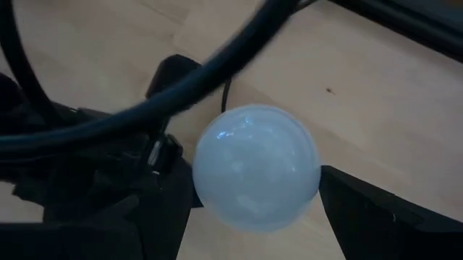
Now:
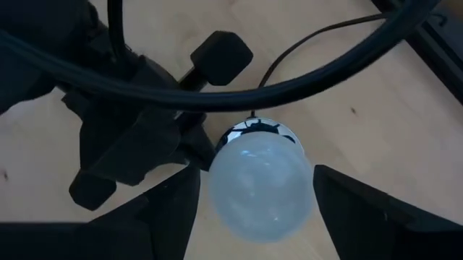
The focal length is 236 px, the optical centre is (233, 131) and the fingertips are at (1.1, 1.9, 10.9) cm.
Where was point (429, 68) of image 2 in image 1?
[376, 23]
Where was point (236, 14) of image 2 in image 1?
[178, 44]
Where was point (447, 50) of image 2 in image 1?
[383, 0]
